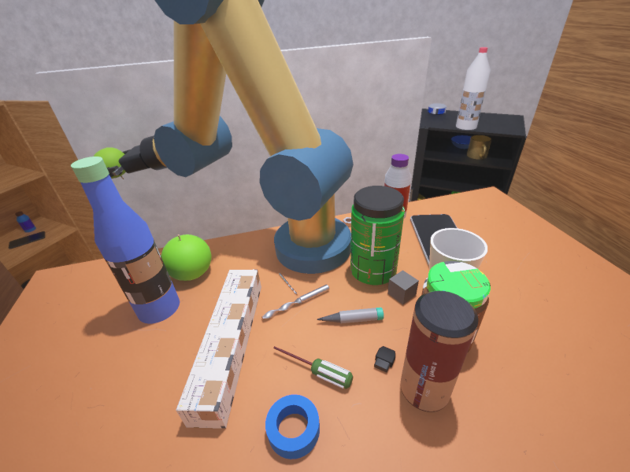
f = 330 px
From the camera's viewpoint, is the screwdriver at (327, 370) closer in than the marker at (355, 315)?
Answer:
yes
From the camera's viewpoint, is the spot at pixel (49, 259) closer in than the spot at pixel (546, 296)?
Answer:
no
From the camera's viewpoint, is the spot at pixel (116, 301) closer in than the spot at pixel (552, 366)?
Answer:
no
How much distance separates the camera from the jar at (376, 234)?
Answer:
17.2 inches
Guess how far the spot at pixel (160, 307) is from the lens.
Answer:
17.8 inches
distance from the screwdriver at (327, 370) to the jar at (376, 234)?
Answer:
7.2 inches
